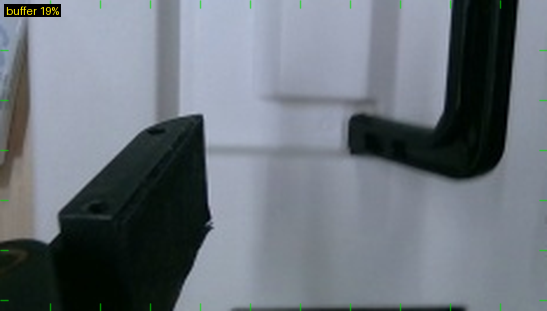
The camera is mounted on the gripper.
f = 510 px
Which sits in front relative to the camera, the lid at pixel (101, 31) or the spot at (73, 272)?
spot at (73, 272)

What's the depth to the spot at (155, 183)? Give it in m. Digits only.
0.079

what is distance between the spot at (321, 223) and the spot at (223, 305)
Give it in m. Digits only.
0.036

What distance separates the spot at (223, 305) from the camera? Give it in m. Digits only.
0.150

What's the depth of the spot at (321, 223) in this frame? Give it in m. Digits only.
0.145

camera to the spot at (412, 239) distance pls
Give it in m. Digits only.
0.145

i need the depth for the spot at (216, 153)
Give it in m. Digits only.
0.141

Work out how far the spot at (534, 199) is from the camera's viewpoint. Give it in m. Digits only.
0.141

